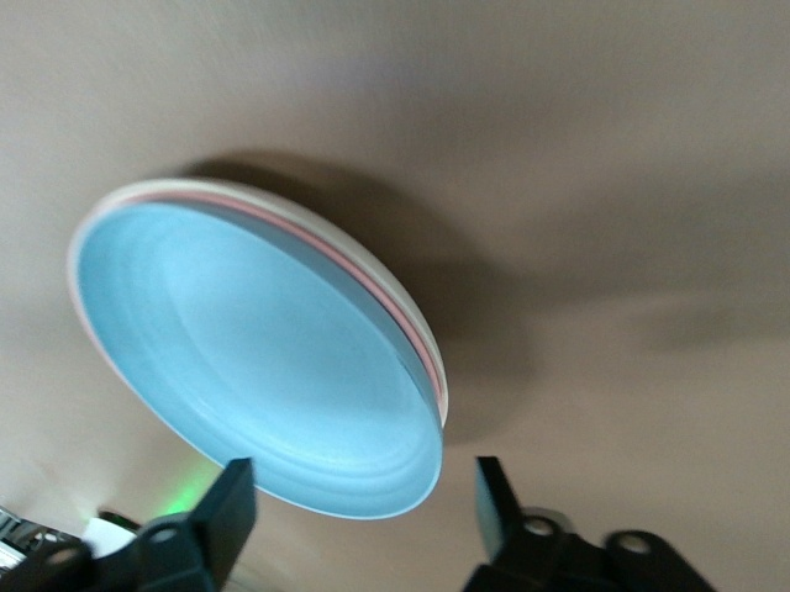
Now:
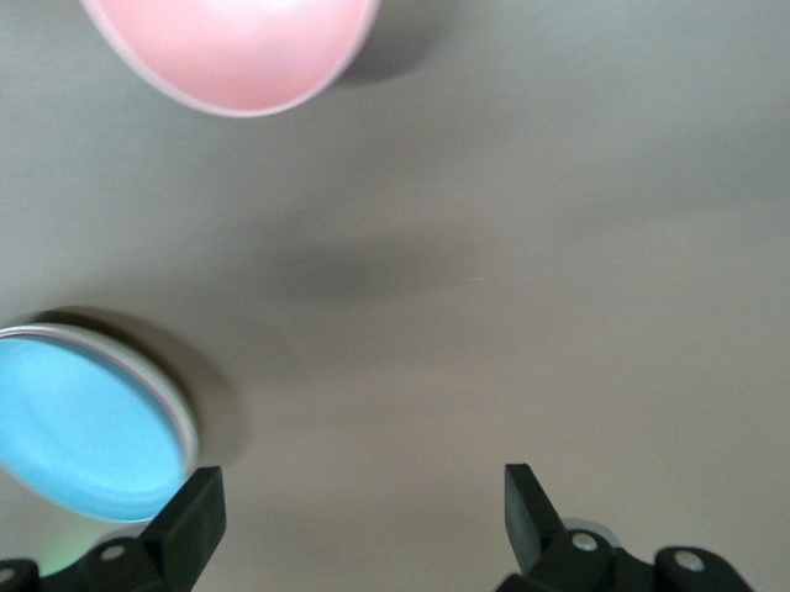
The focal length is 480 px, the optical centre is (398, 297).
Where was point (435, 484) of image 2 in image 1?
out of view
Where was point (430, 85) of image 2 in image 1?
out of view
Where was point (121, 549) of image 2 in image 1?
on the gripper
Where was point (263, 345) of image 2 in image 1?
[643, 257]
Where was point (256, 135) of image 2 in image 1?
out of view
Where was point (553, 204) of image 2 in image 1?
out of view
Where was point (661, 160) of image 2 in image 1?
out of view
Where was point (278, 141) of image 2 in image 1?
out of view
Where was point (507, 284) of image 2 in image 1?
out of view
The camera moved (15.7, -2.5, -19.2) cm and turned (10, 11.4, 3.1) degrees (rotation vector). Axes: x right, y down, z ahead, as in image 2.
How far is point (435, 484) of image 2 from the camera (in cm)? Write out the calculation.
Match in image 1: out of view, so can't triangulate
Depth by eye ≈ 43.1 cm
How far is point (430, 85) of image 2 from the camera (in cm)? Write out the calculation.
Match in image 1: out of view, so can't triangulate
Depth by eye ≈ 26.1 cm
